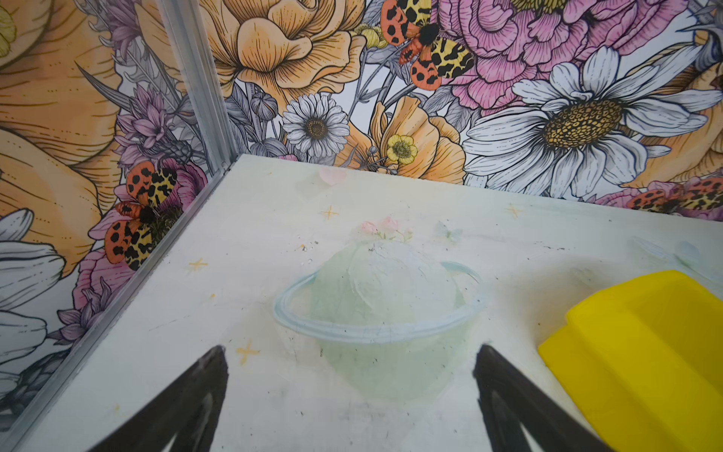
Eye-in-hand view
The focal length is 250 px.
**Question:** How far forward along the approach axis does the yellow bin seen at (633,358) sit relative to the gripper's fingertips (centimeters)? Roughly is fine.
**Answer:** 8

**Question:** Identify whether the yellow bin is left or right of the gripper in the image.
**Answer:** right

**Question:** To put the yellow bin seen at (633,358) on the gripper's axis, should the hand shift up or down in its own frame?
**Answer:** down

